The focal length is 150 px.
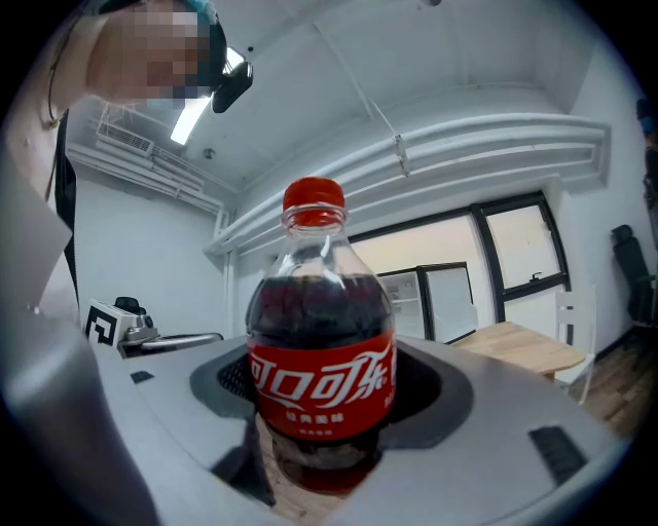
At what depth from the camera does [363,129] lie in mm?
1475

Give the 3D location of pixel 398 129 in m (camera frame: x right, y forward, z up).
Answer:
(0.707, 1.247, 1.351)

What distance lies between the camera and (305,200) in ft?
0.265

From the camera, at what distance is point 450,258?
125.6 centimetres

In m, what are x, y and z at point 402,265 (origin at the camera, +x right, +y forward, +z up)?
(0.740, 1.498, -0.052)

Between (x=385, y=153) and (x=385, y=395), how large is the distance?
3.945ft

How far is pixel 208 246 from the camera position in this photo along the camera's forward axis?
215.9 cm

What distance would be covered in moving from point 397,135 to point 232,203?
301.2 centimetres

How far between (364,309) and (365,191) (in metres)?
1.496

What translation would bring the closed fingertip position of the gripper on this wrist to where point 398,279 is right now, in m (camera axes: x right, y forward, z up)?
(0.489, 0.930, -0.084)

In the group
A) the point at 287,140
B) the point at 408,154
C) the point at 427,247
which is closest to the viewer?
the point at 408,154

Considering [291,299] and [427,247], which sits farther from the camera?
[427,247]

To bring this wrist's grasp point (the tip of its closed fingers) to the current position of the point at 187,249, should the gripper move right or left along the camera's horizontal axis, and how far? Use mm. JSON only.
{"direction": "left", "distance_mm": 2267}

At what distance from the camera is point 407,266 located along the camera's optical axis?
1.467 metres

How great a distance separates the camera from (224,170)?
7.190 ft

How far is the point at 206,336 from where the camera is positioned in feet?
0.506

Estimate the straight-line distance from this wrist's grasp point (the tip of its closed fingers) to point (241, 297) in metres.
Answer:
2.722

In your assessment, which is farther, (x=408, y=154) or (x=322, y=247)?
(x=408, y=154)

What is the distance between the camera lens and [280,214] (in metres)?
1.567

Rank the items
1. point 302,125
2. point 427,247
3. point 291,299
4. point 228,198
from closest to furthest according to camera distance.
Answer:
point 291,299 → point 427,247 → point 302,125 → point 228,198

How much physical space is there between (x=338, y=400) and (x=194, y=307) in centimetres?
285.1

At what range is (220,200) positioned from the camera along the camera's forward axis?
7.964ft

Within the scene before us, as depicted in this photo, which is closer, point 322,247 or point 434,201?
point 322,247

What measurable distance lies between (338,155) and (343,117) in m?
0.657

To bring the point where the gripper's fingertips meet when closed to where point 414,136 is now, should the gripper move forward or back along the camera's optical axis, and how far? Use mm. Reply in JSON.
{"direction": "forward", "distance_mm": 654}

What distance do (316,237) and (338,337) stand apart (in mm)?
50

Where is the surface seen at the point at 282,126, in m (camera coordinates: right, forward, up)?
(-0.647, 1.674, 1.816)
